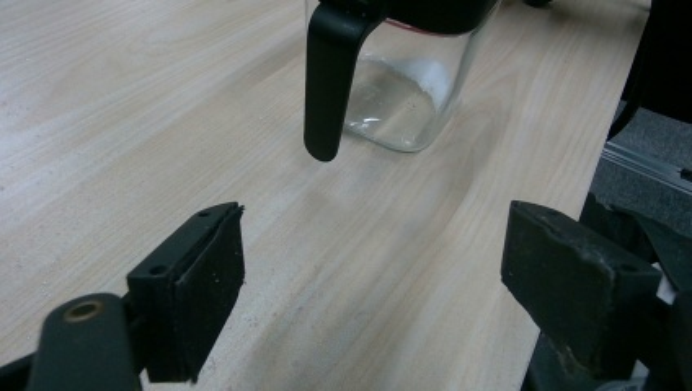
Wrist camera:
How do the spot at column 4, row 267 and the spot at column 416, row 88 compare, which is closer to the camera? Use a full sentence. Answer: Of the spot at column 4, row 267 and the spot at column 416, row 88, the lower depth value goes to the spot at column 4, row 267.
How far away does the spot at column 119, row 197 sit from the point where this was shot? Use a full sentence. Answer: The distance from the camera to the spot at column 119, row 197 is 6.1 in.
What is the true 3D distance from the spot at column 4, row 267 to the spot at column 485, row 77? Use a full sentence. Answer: Going straight from the spot at column 4, row 267 to the spot at column 485, row 77 covers 10.2 in.
